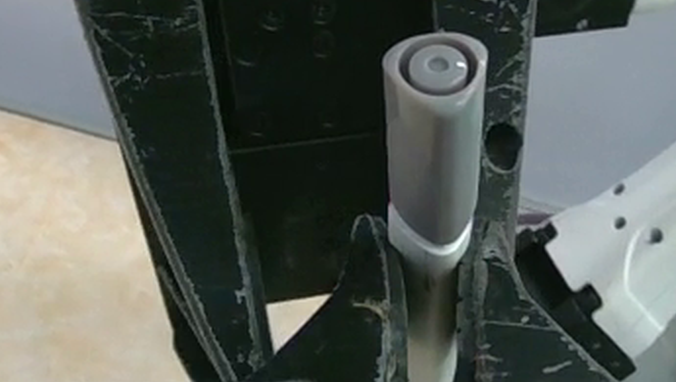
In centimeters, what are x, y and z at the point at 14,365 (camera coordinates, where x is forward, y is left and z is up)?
(46.0, 16.3, -8.8)

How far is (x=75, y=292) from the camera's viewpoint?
1.679 feet

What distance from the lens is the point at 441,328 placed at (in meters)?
0.12

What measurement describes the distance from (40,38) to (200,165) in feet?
1.87

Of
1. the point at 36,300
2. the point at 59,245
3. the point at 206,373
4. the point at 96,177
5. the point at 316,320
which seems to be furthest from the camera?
the point at 96,177

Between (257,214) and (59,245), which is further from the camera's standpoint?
(59,245)

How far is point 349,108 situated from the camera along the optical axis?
6.65 inches

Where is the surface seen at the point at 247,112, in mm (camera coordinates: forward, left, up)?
(165, 17, 15)

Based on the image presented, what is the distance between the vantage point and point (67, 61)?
690mm

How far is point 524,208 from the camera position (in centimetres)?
77.8

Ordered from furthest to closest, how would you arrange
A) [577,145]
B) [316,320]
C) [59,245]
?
[577,145], [59,245], [316,320]

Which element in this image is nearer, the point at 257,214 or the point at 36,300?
the point at 257,214

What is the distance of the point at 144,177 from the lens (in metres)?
0.16

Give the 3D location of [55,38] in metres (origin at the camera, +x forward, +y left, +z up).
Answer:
(0.679, 0.217, 0.120)

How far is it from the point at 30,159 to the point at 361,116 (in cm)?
47.1

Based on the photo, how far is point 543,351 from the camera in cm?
8.8

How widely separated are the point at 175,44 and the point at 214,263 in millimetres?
41

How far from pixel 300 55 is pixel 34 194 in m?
0.45

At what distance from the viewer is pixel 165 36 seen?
0.15 m

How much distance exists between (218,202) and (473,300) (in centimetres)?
7.0

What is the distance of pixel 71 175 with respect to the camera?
594 millimetres

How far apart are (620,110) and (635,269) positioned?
14.56 inches
